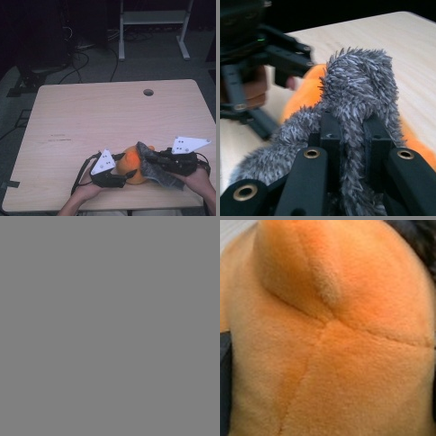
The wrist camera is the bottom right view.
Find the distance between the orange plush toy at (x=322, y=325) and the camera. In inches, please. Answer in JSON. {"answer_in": 2.8}
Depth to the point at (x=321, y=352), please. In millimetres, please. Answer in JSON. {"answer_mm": 70}
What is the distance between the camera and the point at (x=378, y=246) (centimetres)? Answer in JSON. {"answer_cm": 7.7}
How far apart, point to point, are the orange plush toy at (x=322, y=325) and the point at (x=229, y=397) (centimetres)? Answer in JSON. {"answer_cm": 2.9}
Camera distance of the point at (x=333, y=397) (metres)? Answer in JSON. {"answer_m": 0.069}
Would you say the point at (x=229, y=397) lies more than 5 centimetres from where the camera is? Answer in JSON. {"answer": true}
